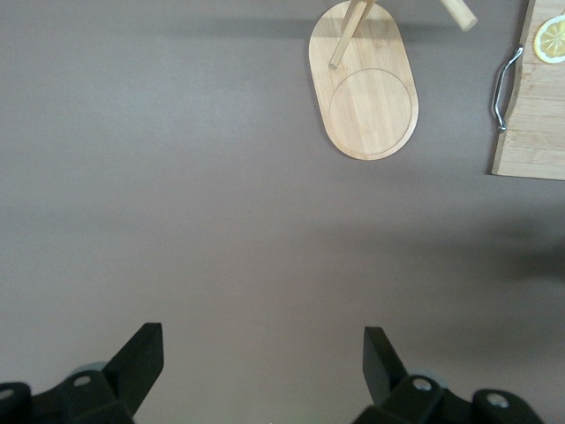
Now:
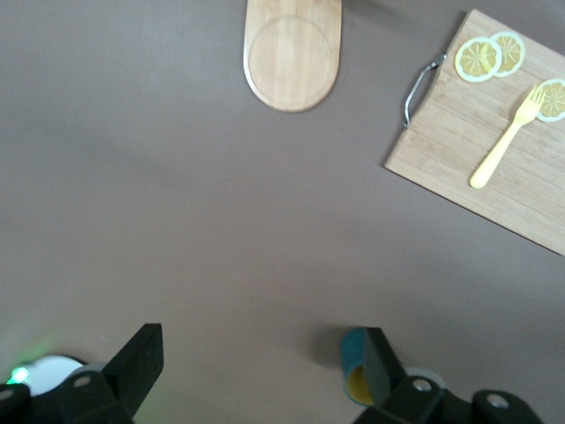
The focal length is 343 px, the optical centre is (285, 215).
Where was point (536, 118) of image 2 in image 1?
out of view
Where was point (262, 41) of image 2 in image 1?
[337, 104]
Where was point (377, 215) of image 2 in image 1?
[499, 220]
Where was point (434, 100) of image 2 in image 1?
[525, 94]
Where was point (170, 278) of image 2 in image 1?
[317, 349]
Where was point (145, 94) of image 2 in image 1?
[241, 193]
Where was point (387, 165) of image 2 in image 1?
[495, 172]
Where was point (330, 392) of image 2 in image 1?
hidden
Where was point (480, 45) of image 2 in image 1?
[557, 25]
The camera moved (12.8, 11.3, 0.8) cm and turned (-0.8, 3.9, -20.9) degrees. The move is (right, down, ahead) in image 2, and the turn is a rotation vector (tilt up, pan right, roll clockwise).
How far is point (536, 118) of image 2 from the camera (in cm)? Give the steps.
Same point in image 1: out of view, so can't triangulate
Depth ≈ 48.3 cm
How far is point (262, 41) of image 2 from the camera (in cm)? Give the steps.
Same point in image 1: (337, 104)
Lens distortion: small
With the camera's turn undone = (337, 104) rotated by (0.8, -3.9, 20.9) degrees = (351, 122)
Parallax in x = 351 - 262 = 89 px
Pixels from centre = 351 - 285 = 66 px
Depth = (focal length · move right - pixels from centre · move ahead) / parallax = (343 · 12.8 - 66 · 0.8) / 89 = (4390.4 - 52.8) / 89 = 4337.6 / 89 = 48.7 cm
